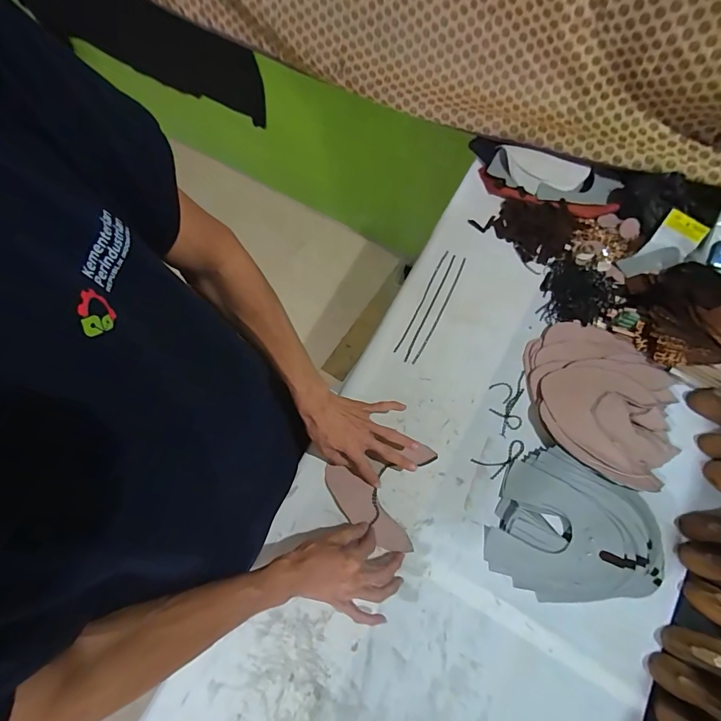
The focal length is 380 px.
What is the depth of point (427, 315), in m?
0.71
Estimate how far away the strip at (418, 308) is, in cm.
71.4
